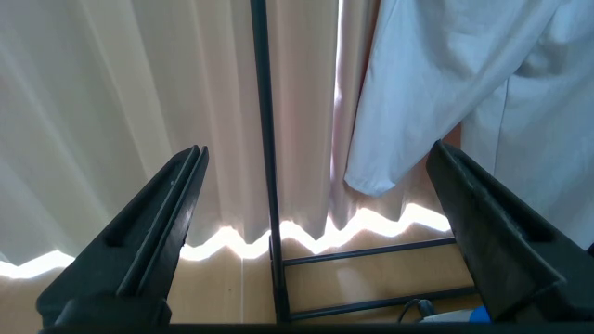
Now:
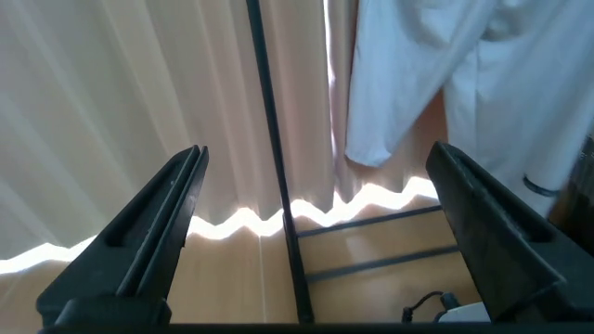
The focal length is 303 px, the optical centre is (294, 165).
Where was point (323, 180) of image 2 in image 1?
[317, 203]
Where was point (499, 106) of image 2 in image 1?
[525, 149]
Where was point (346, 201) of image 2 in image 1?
[339, 228]
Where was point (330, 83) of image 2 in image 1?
[336, 102]
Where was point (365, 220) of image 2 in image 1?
[358, 250]
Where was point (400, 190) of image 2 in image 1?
[397, 218]
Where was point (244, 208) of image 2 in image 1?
[227, 227]
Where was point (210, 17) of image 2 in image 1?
[205, 16]
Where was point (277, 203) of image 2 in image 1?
[265, 224]
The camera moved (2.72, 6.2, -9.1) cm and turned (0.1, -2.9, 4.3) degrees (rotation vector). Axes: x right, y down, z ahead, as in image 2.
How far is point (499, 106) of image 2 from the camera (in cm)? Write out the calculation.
In image 1: (525, 149)
Lens distortion: small
With the camera's turn undone = (525, 149) rotated by (-0.1, 2.9, -4.3) degrees = (548, 130)
Shift in x = 548 − 499 = 49 px
Pixels from centre = 548 − 294 = 254 px
Depth = (focal length × move right − pixels from centre × move ahead) / shift = (303 × 2.72 − 254 × (-9.1)) / 49 = (824.16 − (-2311.4)) / 49 = 3135.56 / 49 = 64.0 cm
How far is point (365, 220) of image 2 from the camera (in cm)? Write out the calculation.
In image 1: (358, 250)
Lens distortion: small
With the camera's turn undone = (358, 250) rotated by (-0.1, 2.9, -4.3) degrees = (381, 246)
Shift in y = 246 − 220 = 26 px
Pixels from centre = 246 − 165 = 81 px
Depth = (focal length × move down − pixels from centre × move ahead) / shift = (303 × 6.2 − 81 × (-9.1)) / 26 = (1878.6 − (-737.1)) / 26 = 2615.7 / 26 = 100.6 cm
